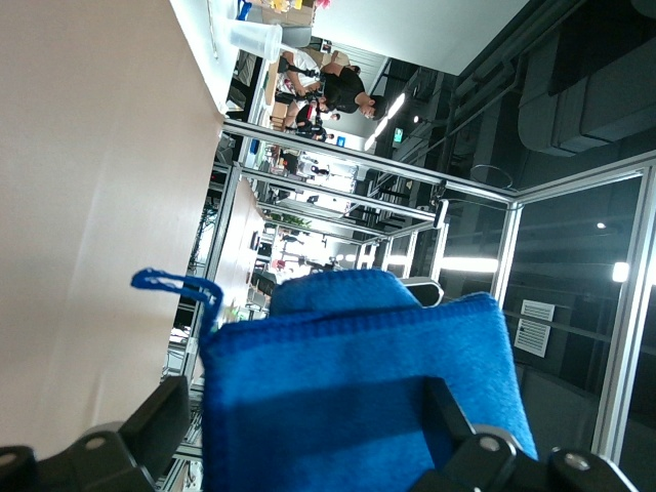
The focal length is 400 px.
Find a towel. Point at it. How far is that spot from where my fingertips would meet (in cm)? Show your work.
Where the fingertips would meet: pixel (306, 400), depth ≈ 16.4 cm
Towel: pixel (313, 400), depth ≈ 14.2 cm
Forward = object depth − fingertip depth = 14.2 − 16.4 = -2.2 cm
Right of the fingertips ≈ 0.4 cm
Down from the fingertips ≈ -0.8 cm
Distance = √(forward² + right² + down²) = √((-2.2)² + 0.4² + (-0.8)²) = 2.4 cm
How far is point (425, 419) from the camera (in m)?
0.14
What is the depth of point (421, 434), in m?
0.15
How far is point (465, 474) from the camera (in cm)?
9.3
